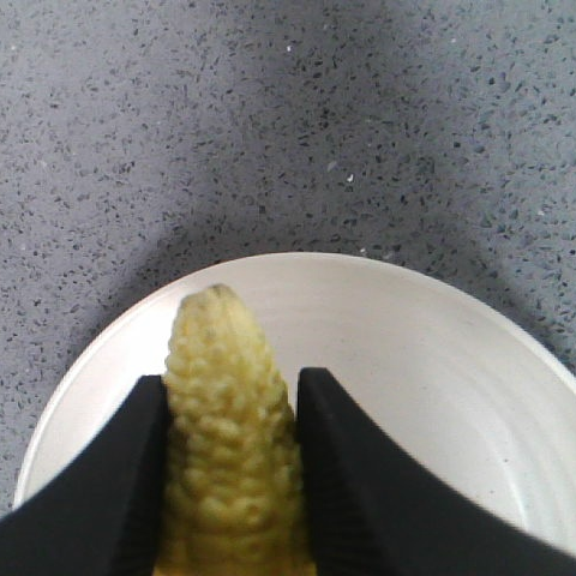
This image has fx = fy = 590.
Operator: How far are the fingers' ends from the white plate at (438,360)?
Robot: approx. 8.2 centimetres
